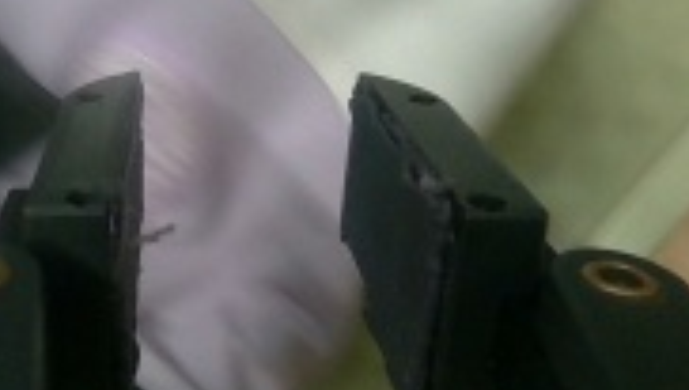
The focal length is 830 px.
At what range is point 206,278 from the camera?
13.8cm

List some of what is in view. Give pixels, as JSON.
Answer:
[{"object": "lavender cuff", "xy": [217, 92]}]

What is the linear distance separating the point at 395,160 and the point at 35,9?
67 millimetres

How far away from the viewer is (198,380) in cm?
13.4

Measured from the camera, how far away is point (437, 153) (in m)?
0.09

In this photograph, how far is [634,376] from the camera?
2.56 inches

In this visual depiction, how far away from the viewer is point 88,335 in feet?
0.24

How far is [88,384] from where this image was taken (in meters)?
0.07

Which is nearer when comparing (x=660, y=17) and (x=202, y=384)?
(x=202, y=384)

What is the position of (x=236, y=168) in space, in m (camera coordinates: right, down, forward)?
(-0.018, -0.004, 0.136)

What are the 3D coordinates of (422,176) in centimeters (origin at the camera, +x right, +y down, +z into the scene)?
(0.7, -0.2, 8.5)

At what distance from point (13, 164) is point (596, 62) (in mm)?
135

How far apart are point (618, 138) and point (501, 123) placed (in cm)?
2.4

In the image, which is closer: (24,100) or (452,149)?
(452,149)

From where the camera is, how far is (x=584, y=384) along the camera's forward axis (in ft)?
0.22

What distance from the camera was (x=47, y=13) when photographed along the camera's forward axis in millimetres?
122

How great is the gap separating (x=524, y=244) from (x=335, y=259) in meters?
0.07
